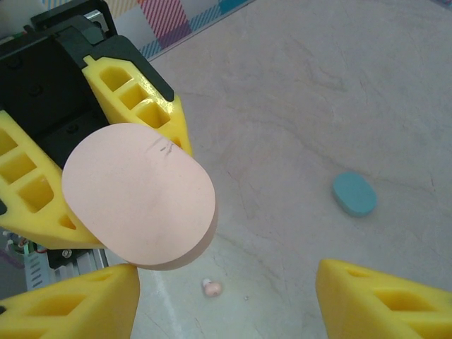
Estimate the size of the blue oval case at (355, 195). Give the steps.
Actual size ≈ 6.1 cm
Edge pixels: (339, 174), (369, 213)
Size in pixels = √((369 - 339)² + (213 - 174)²) = 49 px
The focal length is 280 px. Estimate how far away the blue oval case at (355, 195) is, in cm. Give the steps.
Distance from the camera = focal length × actual size / size in pixels = 280 × 6.1 / 49 = 34.9 cm
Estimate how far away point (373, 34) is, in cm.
49.5
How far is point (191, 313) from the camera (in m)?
0.358
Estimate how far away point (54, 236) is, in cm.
9.5
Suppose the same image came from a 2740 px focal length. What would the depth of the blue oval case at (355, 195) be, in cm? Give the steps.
Distance from the camera = focal length × actual size / size in pixels = 2740 × 6.1 / 49 = 341.1 cm
